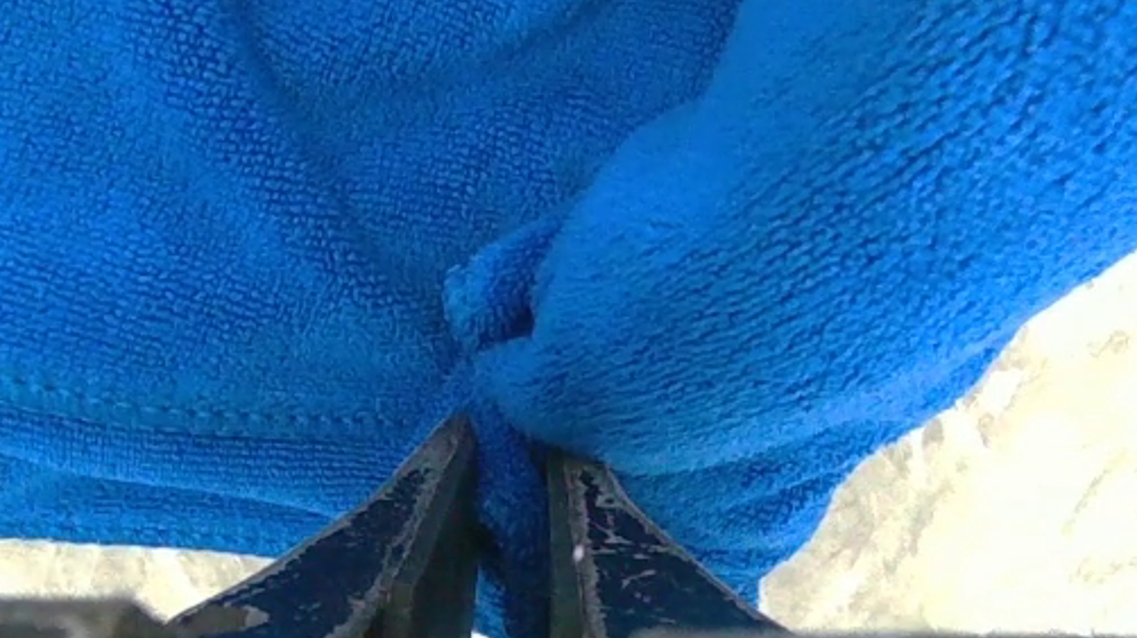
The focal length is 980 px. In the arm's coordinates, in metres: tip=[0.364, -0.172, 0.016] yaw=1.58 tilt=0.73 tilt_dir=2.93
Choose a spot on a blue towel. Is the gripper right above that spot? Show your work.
Blue towel: pixel (207, 125)
Where the gripper would land: (514, 439)
Error right in the picture ≈ -0.041 m
Error up in the picture ≈ 0.046 m
Picture right, in the arm's axes = (cos(yaw), sin(yaw)) = (cos(1.58), sin(1.58)) = (-0.009, 1.000)
Picture up, in the arm's axes = (-sin(yaw), cos(yaw)) = (-1.000, -0.009)
Move = error right × picture right + error up × picture up = -0.041 × (-0.009, 1.000) + 0.046 × (-1.000, -0.009) = (-0.046, -0.041) m
New position = tip + move = (0.364, -0.172) + (-0.046, -0.041) = (0.318, -0.213) m
Distance to move = √((-0.046)² + (-0.041)²) = 0.062 m
Lined up (within 0.02 m)? 0.062 ≥ 0.02, so no
